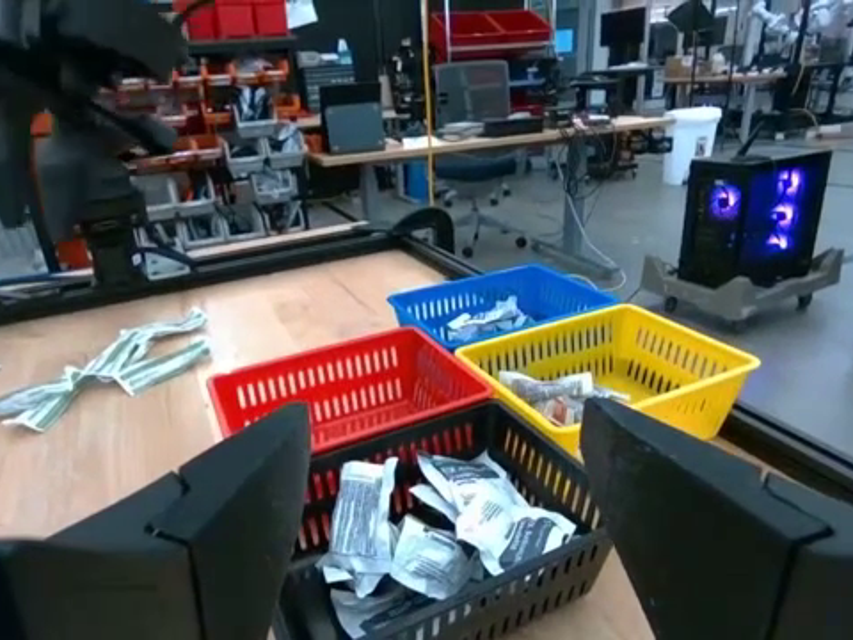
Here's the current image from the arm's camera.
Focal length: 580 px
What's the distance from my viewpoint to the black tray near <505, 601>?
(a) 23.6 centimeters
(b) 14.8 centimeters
a

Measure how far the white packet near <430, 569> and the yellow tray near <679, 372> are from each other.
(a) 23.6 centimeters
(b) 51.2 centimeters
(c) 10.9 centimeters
a

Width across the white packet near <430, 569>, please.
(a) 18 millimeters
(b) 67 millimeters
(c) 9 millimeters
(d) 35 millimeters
d

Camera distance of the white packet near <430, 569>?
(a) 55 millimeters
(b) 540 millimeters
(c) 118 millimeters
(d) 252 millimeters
d

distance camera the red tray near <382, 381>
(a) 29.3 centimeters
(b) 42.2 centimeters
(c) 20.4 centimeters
b

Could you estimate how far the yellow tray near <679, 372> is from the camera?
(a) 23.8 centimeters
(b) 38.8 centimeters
b

